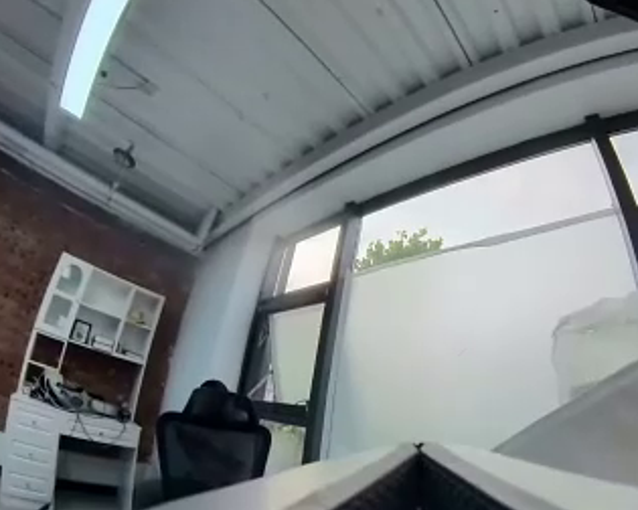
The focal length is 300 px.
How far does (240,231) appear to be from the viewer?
116.47 inches

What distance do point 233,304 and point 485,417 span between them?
202.3cm

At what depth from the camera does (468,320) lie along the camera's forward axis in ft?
4.15

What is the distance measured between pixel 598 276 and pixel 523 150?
0.86 m

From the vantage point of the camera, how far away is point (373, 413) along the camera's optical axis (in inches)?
56.37

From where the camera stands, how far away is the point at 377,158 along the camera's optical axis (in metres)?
1.86

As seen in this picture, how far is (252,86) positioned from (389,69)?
0.87 meters

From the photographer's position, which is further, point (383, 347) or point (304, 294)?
point (304, 294)

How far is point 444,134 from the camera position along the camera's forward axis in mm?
1565

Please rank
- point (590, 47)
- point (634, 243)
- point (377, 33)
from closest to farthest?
1. point (634, 243)
2. point (590, 47)
3. point (377, 33)

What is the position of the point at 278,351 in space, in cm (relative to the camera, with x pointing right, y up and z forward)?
(-32.8, -72.2, 231.6)

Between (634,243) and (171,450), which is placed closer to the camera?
(634,243)

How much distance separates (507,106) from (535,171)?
0.38 meters

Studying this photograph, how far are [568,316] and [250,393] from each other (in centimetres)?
232.8

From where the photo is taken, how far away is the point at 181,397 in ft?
8.14

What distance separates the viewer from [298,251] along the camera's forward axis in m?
2.78

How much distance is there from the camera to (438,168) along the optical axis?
1.80 metres

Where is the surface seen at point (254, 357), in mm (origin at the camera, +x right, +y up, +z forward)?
(-545, -805, 2443)

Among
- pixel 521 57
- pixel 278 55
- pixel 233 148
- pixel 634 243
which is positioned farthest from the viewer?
pixel 233 148

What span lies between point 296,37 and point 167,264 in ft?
8.18

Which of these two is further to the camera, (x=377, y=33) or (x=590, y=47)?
(x=377, y=33)

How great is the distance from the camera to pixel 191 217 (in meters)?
3.42

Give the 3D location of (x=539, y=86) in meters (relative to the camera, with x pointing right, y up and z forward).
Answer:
(1.015, 0.893, 1.165)
